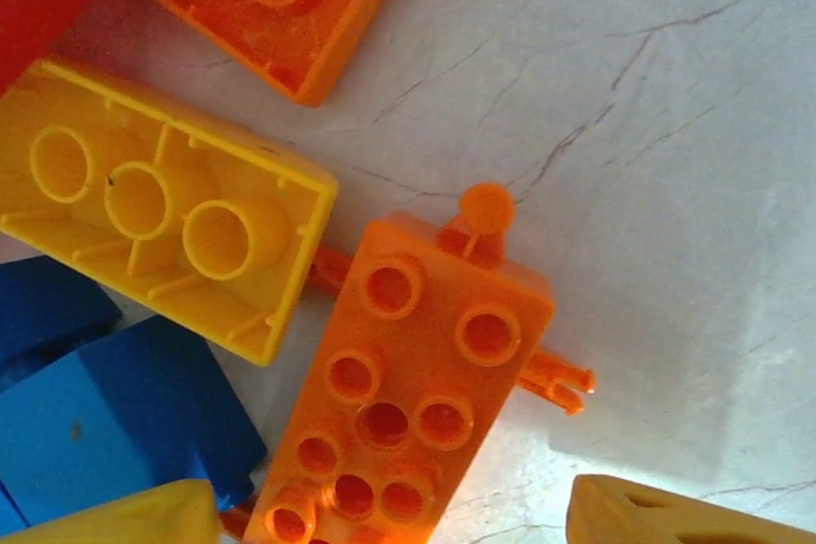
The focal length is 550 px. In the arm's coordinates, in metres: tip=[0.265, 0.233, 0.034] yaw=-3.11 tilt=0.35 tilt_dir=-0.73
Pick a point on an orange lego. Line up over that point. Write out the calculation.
Orange lego: pixel (410, 385)
Spot straight below the gripper: (390, 507)
Gap right in the image ≈ 0.003 m
Gap up in the image ≈ 0.022 m
Image right, in the arm's axes = (cos(yaw), sin(yaw)) = (cos(-3.11), sin(-3.11)) = (-1.000, -0.032)
Image up, in the arm's axes = (-sin(yaw), cos(yaw)) = (0.032, -1.000)
Move = gap right · image right + gap up · image up = 0.003 · (-1.000, -0.032) + 0.022 · (0.032, -1.000) = (-0.002, -0.022) m
Goal = tip + move = (0.265, 0.233) + (-0.002, -0.022) = (0.263, 0.211) m
Distance to move = √((-0.002)² + (-0.022)²) = 0.022 m
Lined up to begin with (within 0.02 m)? 0.022 ≥ 0.02, so no
